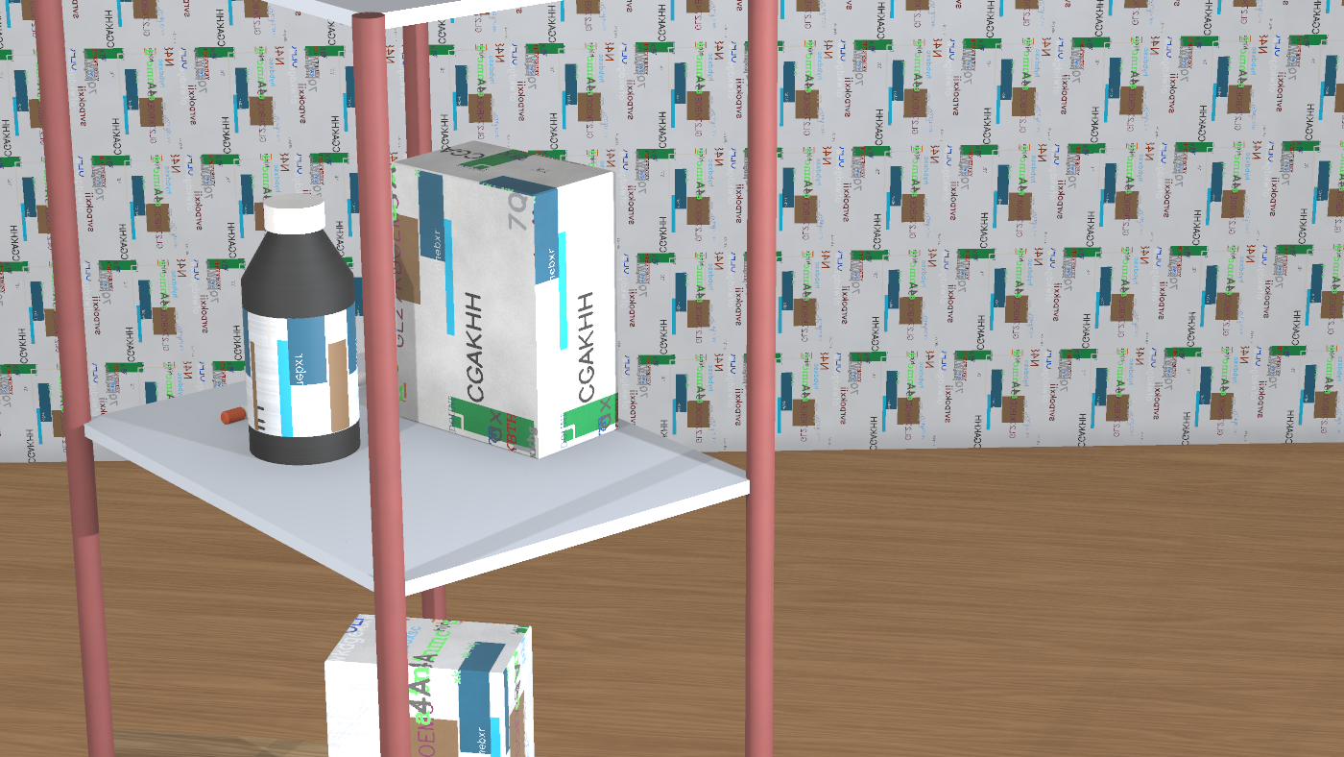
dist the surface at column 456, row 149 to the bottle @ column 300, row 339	14 centimeters
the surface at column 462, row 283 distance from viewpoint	151 centimeters
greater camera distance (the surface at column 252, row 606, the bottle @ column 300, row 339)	the surface at column 252, row 606
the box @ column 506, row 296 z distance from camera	149 centimeters
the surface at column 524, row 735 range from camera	159 centimeters
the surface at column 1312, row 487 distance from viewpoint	430 centimeters
